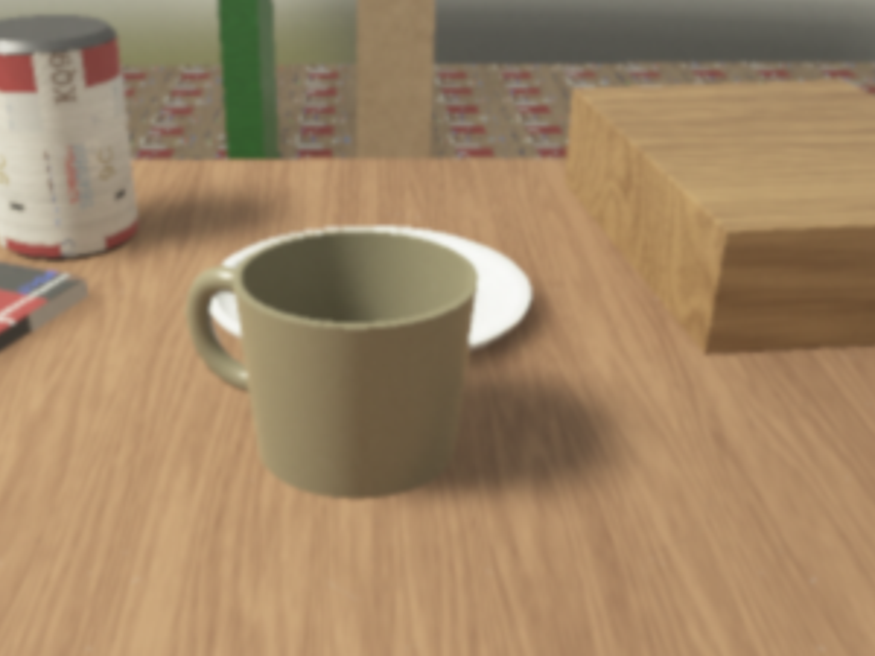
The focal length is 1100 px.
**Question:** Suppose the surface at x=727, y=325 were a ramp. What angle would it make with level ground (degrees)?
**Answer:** approx. 90 degrees

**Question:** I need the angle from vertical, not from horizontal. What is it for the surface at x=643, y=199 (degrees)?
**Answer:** approx. 0 degrees

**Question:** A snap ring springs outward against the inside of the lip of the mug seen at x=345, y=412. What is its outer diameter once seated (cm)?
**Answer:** approx. 8.0 cm

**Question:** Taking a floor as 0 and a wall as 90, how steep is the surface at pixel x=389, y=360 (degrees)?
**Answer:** approx. 86 degrees

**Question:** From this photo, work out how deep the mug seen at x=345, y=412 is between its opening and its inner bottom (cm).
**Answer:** approx. 6.6 cm

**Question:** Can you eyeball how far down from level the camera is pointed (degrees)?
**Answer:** approx. 26 degrees

